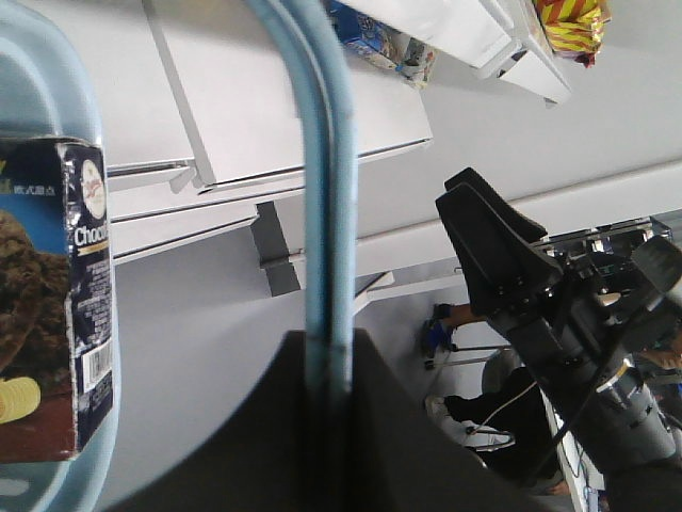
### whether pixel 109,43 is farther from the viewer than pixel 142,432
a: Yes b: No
b

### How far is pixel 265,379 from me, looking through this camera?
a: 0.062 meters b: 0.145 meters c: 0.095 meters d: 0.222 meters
c

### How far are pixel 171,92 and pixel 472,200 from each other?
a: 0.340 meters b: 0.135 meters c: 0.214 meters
a

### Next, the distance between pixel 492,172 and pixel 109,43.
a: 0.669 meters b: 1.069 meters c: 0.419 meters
b

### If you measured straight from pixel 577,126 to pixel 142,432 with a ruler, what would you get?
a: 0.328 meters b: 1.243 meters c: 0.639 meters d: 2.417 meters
b

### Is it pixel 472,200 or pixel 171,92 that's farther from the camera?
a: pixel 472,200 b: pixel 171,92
b

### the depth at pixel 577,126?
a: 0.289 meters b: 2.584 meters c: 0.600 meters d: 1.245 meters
d

